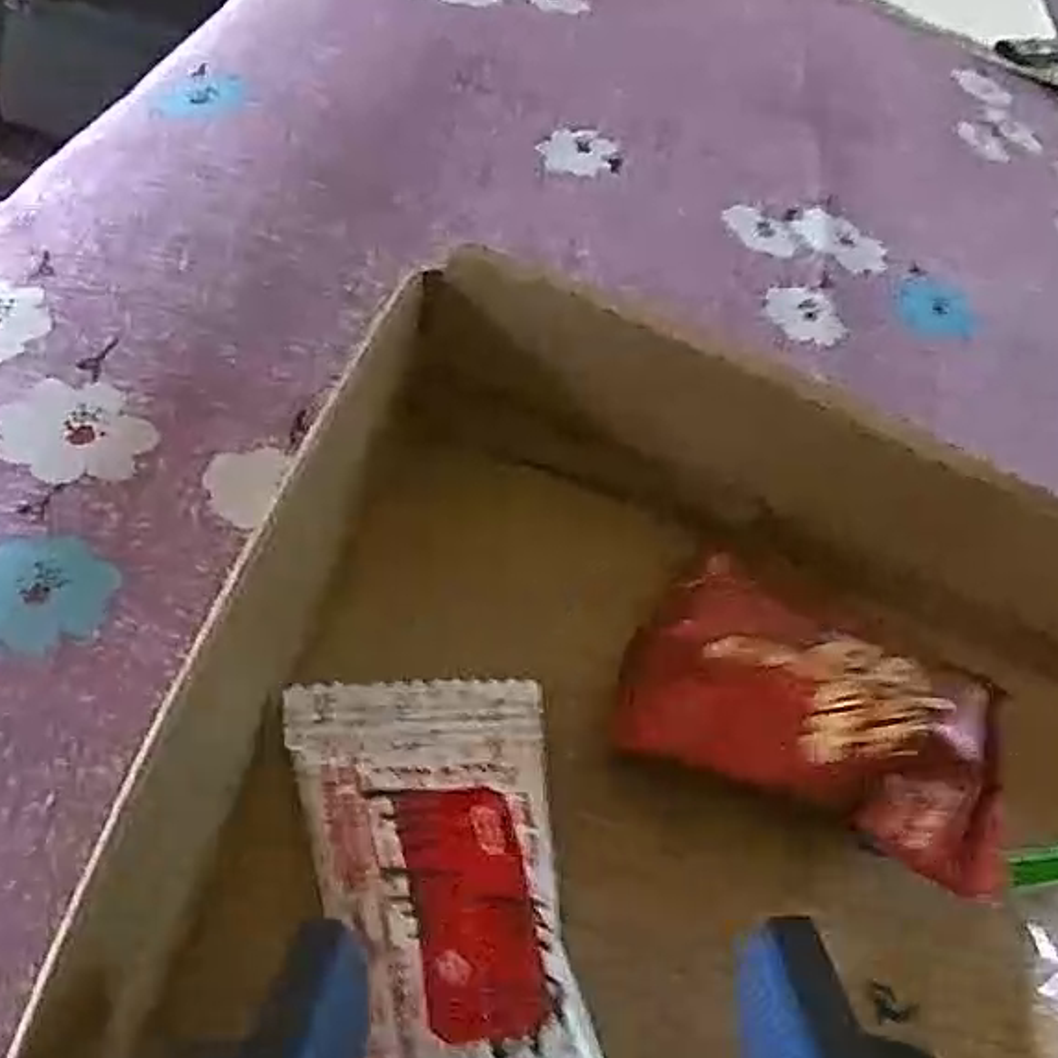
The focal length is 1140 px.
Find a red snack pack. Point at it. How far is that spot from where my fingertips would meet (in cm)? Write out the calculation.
Where the fingertips would meet: at (551, 950), depth ≈ 13.1 cm
Red snack pack: at (746, 687), depth ≈ 17.5 cm
Forward = object depth - fingertip depth = 17.5 - 13.1 = 4.4 cm
Right of the fingertips ≈ 3.0 cm
Down from the fingertips ≈ -3.0 cm
Total distance = √(forward² + right² + down²) = √(4.4² + 3.0² + (-3.0)²) = 6.1 cm
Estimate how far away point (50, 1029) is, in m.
0.108
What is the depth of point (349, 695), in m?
0.163
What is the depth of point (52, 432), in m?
0.175
